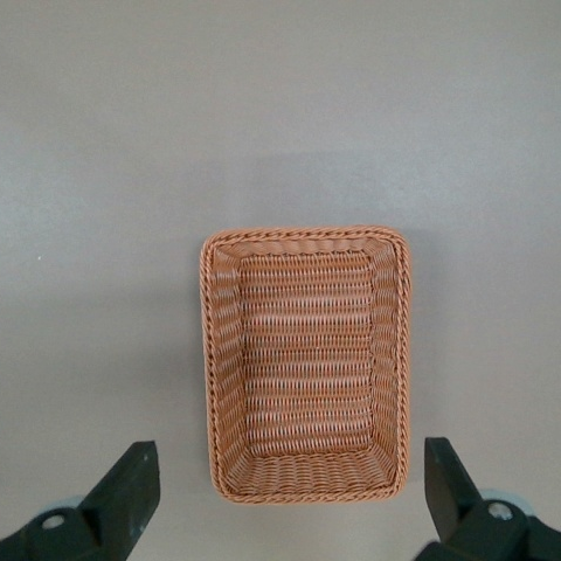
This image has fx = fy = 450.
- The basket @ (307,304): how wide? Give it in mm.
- 239 mm
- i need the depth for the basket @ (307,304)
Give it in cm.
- 57.8 cm
